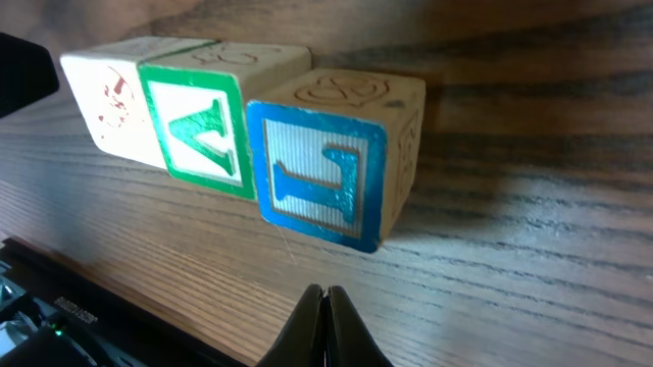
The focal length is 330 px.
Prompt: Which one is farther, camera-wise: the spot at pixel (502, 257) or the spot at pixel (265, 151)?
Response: spot at pixel (502, 257)

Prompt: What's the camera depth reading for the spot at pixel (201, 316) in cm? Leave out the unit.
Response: 20.2

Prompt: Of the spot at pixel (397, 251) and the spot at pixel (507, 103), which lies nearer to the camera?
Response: spot at pixel (507, 103)

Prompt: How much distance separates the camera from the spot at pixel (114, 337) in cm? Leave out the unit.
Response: 22.4

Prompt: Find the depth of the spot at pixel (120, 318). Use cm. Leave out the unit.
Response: 23.7

